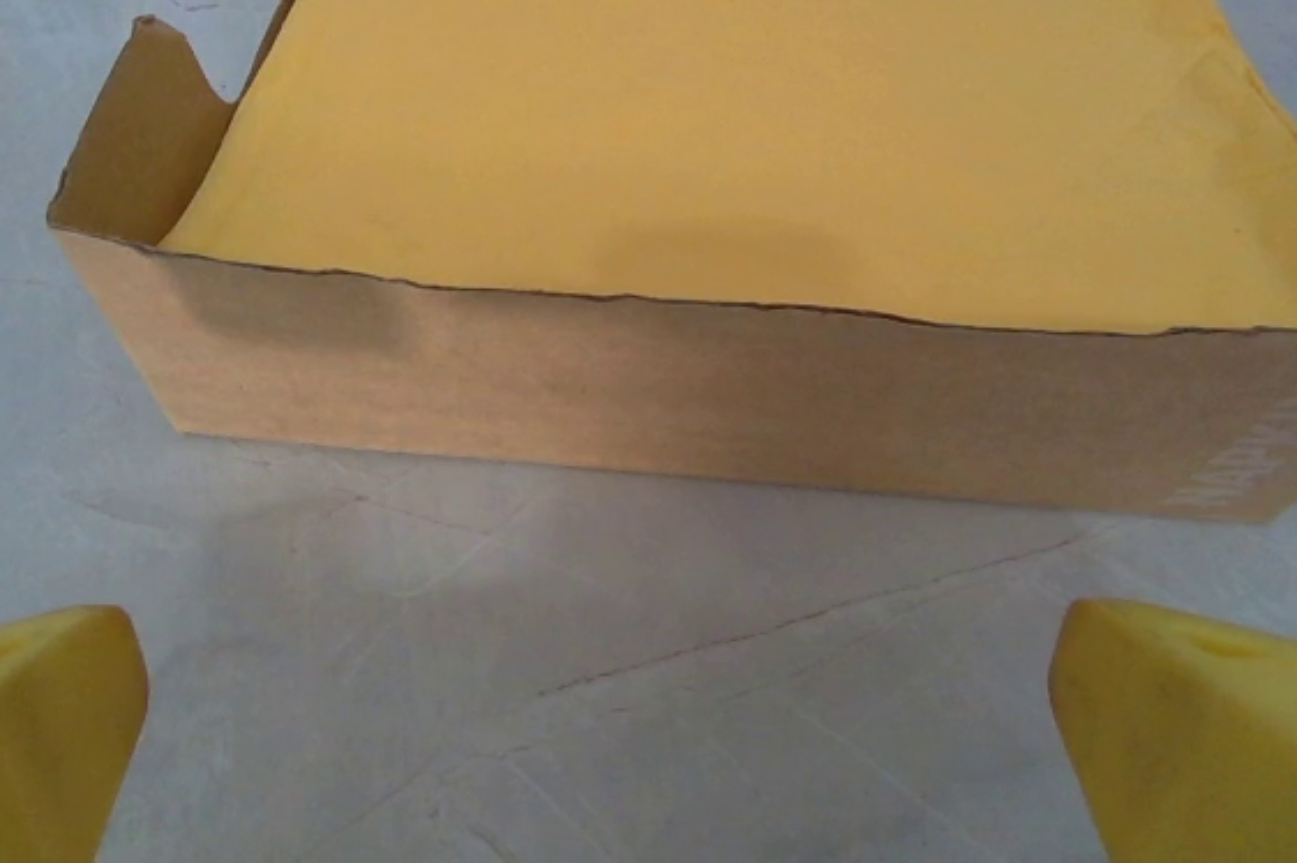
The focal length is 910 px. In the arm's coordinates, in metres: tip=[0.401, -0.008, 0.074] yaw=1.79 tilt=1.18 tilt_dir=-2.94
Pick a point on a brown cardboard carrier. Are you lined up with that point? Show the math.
Brown cardboard carrier: pixel (1187, 423)
Where the gripper would land if lowered vertically: (579, 794)
Gap right in the image ≈ 0.093 m
Gap up in the image ≈ 0.043 m
Image right, in the arm's axes = (cos(yaw), sin(yaw)) = (cos(1.79), sin(1.79)) = (-0.217, 0.976)
Image up, in the arm's axes = (-sin(yaw), cos(yaw)) = (-0.976, -0.217)
Move = gap right × image right + gap up × image up = 0.093 × (-0.217, 0.976) + 0.043 × (-0.976, -0.217) = (-0.062, 0.081) m
Target = tip + move = (0.401, -0.008) + (-0.062, 0.081) = (0.339, 0.073) m
Length of the move = √((-0.062)² + 0.081²) = 0.102 m
Lined up (within 0.02 m)? 0.102 ≥ 0.02, so no
